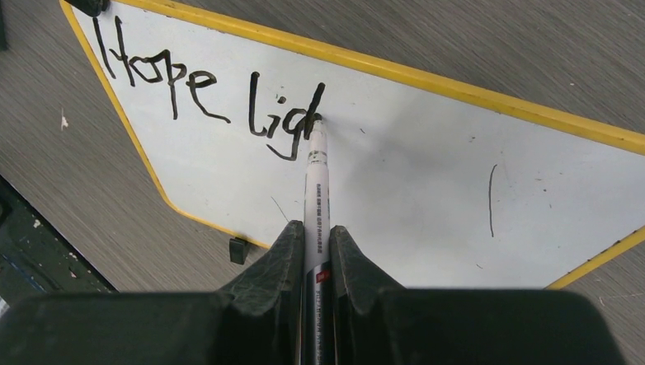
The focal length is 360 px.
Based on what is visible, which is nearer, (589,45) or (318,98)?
(318,98)

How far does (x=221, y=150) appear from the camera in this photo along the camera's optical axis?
0.780 feet

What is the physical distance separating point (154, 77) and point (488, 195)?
0.642 feet

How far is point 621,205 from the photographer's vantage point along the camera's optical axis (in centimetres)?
15.8

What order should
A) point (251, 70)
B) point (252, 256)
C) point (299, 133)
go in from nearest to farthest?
point (251, 70), point (299, 133), point (252, 256)

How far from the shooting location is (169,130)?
0.794 ft

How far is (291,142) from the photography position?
0.676 ft

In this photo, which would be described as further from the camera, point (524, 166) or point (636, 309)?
point (636, 309)

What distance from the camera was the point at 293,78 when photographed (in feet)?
0.557

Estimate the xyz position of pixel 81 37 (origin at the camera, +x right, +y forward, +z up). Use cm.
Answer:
(-13.7, 20.2, 8.2)

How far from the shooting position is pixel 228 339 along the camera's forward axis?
0.042 m

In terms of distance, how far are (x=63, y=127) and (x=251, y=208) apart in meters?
0.255

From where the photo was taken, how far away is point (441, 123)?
160mm

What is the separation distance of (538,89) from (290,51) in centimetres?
24.0

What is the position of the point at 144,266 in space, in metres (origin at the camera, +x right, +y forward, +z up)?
(-0.188, 0.374, -0.089)

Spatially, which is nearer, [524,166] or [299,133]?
[524,166]

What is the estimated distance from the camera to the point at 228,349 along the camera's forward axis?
4.2 centimetres

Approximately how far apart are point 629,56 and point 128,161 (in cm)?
46.2

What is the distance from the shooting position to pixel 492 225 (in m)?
0.199

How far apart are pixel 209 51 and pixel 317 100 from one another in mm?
58

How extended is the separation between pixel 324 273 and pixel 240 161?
5.60 inches

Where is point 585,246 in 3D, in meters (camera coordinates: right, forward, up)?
(0.139, 0.185, -0.034)

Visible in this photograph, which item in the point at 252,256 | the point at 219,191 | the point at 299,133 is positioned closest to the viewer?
the point at 299,133
